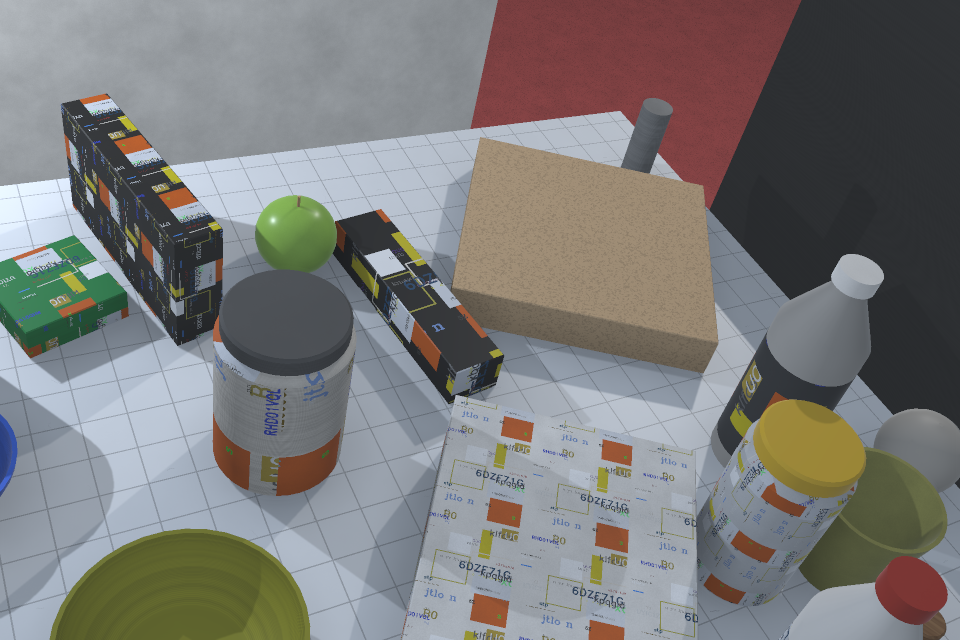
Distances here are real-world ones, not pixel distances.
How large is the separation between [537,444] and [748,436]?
0.138 m

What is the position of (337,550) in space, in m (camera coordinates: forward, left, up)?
(0.665, 0.094, -0.152)

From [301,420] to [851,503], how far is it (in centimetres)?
40.2

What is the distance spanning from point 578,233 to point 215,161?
1.110 feet

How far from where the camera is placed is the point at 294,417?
0.624m

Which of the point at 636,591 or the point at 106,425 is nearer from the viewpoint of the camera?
the point at 636,591

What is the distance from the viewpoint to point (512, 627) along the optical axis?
580 mm

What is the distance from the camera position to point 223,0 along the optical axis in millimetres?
1167

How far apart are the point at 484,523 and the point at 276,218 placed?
0.317 metres

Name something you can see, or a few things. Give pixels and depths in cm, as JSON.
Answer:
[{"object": "box", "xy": [587, 256], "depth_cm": 86.9}]

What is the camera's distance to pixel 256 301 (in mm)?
621

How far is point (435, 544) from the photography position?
60.9cm

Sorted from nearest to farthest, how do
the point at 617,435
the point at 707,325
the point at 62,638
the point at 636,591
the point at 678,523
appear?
the point at 62,638
the point at 636,591
the point at 678,523
the point at 617,435
the point at 707,325

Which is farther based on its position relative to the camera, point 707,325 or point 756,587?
point 707,325

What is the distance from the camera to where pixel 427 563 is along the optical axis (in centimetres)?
59.9

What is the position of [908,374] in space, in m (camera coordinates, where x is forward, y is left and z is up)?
(1.107, -0.469, -0.060)

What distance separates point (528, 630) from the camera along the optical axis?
580 mm

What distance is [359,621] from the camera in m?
0.633
